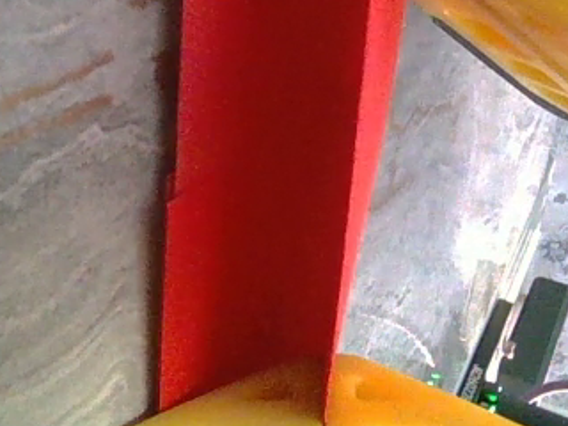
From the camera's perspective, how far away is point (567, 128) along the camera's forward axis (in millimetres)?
612

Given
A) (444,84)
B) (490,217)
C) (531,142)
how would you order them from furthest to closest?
(531,142)
(490,217)
(444,84)

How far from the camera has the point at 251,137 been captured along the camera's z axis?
0.211 feet

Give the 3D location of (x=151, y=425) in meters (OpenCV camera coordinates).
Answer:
(-0.014, 0.022, 0.075)

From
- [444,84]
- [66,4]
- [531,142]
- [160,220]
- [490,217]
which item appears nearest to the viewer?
[66,4]

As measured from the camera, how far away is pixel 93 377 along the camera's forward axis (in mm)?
68

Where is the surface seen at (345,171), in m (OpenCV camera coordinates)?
(0.006, -0.004, 0.066)

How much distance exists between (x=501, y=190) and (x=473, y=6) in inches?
10.19

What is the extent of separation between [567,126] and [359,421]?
1.968 ft

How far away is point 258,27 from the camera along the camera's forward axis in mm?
59

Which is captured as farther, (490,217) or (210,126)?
(490,217)

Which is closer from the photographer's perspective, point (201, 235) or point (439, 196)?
point (201, 235)

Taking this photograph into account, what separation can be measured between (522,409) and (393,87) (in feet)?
1.091

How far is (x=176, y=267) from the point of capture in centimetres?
7.0

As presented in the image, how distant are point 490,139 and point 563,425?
0.714ft

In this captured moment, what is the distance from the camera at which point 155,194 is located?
0.068 m

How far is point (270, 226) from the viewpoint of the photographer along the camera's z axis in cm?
6.9

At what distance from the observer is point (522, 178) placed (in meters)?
0.396

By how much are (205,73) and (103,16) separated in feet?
0.035

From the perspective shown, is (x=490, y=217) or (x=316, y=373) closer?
(x=316, y=373)

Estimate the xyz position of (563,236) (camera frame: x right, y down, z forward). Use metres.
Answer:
(0.266, 0.022, 0.660)

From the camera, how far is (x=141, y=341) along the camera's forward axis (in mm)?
74
